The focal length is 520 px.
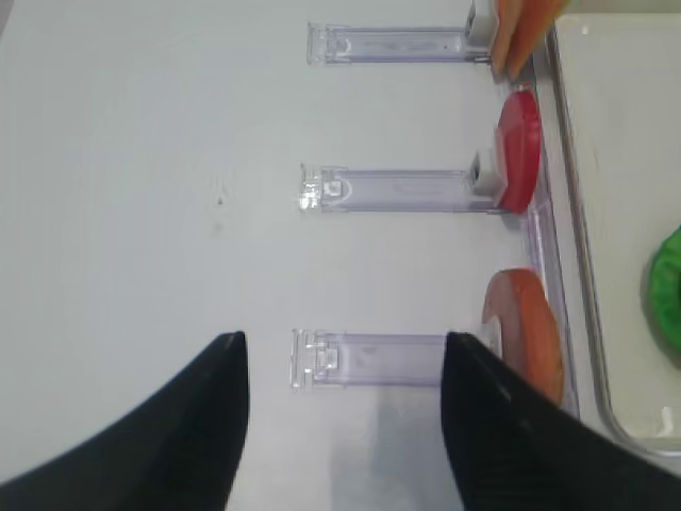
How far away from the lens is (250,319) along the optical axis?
0.37 meters

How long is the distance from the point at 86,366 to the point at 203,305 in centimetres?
8.7

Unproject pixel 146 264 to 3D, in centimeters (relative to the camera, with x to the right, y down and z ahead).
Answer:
(-14.4, 2.4, 38.5)

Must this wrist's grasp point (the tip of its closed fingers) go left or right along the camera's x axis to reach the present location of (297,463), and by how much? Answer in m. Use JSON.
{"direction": "left", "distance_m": 0.029}

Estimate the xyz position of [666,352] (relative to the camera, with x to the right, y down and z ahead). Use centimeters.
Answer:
(21.7, 8.1, 35.1)

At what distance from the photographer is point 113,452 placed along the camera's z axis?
0.07 m

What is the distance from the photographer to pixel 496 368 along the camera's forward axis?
0.320 ft

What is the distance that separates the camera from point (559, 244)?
374 millimetres

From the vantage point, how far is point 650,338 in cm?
35.4

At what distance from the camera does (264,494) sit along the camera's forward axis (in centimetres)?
33.0

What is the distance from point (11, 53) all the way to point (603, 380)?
53.7cm

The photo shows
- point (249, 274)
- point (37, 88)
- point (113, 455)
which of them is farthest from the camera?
point (37, 88)

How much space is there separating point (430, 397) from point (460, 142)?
0.20m

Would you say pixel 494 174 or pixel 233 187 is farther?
pixel 233 187

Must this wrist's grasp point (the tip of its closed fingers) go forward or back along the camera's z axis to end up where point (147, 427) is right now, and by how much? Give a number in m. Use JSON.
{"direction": "back", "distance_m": 0.043}

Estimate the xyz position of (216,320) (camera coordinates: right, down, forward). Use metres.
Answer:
(-0.088, 0.063, 0.369)

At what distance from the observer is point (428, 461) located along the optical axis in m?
0.33

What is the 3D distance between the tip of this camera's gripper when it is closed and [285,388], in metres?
0.25

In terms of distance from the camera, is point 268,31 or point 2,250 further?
point 268,31

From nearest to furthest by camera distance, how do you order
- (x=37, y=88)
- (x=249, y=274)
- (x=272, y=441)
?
(x=272, y=441) → (x=249, y=274) → (x=37, y=88)

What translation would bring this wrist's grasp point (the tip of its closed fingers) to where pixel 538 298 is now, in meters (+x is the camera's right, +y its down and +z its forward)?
(0.102, 0.007, 0.152)

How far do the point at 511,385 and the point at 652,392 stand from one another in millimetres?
316

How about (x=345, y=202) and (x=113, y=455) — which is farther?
(x=345, y=202)

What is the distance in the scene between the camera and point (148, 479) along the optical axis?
0.06 metres

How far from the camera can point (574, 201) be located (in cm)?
38.5

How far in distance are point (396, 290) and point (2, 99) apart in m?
0.36

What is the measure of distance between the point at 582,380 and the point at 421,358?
0.10m
